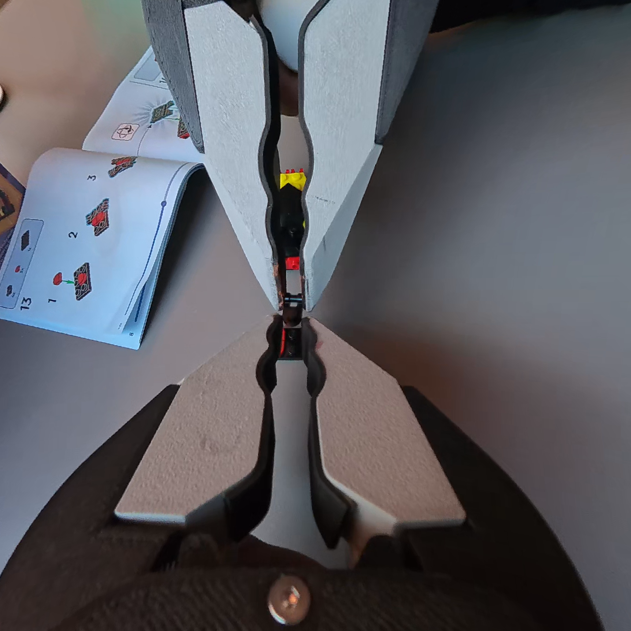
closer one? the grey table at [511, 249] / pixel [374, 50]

pixel [374, 50]

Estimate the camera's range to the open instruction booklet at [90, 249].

19.3 cm

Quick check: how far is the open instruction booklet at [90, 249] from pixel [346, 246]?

14.1 cm

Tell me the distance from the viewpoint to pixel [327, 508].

6.9 cm

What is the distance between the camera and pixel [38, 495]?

14.6 cm

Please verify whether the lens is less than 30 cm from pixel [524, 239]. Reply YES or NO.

YES

